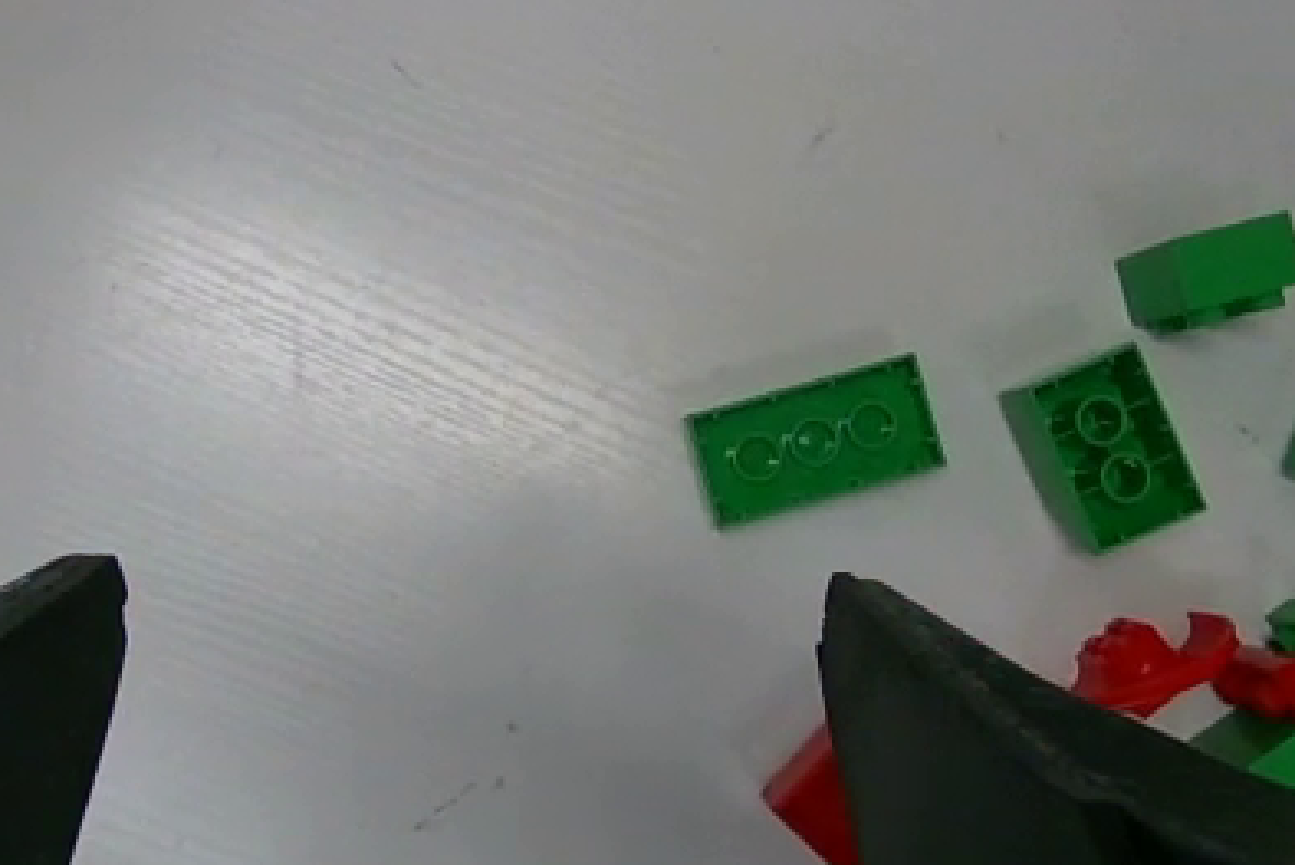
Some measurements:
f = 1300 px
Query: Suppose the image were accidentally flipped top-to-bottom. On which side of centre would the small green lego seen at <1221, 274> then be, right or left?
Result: right
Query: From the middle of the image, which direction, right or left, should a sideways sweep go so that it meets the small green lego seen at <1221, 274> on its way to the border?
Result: right
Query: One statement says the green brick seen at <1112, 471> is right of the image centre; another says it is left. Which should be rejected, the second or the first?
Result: the second
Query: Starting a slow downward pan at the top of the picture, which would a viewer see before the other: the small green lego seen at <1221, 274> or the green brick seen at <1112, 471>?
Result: the small green lego
